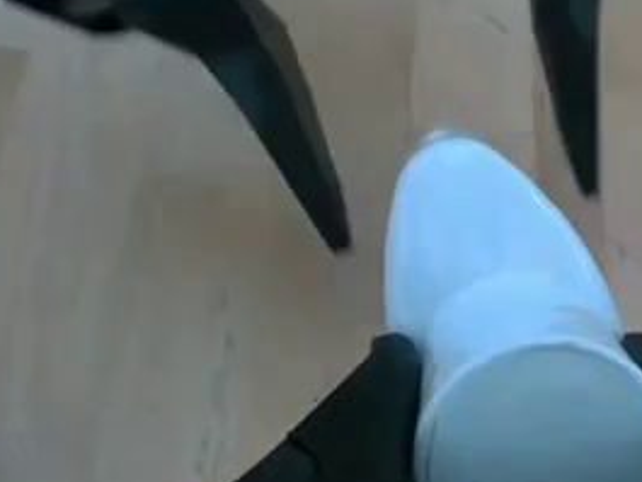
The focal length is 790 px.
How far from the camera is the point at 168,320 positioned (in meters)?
0.262

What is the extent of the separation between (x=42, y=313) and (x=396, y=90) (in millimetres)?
143

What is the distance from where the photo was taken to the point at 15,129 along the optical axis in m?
0.289

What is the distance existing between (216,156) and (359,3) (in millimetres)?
86

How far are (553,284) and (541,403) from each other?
0.022 m

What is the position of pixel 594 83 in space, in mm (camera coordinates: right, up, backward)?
(66, 38, -181)

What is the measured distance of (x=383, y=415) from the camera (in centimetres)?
8.0

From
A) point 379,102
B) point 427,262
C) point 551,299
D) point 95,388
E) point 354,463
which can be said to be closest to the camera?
point 354,463

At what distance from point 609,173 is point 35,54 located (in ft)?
0.703

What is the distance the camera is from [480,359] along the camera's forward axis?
0.257 ft

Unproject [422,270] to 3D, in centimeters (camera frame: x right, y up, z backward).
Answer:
(1.5, -0.4, -11.2)

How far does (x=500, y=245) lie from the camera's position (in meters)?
0.107

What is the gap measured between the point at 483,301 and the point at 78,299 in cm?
19.7

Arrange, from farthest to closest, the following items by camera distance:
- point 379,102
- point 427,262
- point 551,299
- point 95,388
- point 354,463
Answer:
1. point 379,102
2. point 95,388
3. point 427,262
4. point 551,299
5. point 354,463

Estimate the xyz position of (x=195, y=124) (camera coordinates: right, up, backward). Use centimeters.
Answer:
(-4.3, 4.2, -28.9)

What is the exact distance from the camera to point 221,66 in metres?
0.195

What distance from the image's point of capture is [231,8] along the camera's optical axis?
0.185 metres

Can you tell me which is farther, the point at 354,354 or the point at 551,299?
the point at 354,354

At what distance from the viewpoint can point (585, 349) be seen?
0.077m

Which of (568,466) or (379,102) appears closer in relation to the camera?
(568,466)

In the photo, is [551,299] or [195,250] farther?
[195,250]

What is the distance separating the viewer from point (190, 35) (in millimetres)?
190

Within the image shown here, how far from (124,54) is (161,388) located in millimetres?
126
